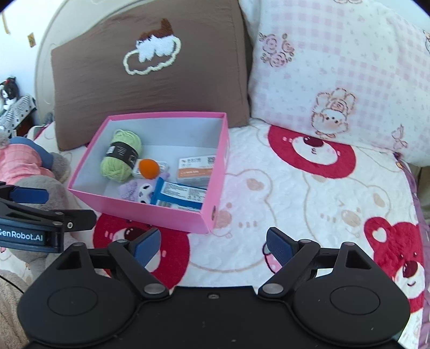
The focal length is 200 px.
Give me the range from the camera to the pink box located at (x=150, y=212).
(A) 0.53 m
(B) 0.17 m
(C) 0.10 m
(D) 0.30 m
(D) 0.30 m

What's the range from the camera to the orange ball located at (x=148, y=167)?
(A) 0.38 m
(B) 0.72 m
(A) 0.38 m

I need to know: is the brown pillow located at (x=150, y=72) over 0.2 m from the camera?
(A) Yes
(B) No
(A) Yes

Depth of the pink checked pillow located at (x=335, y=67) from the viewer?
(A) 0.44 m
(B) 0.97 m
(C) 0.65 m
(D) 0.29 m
(D) 0.29 m

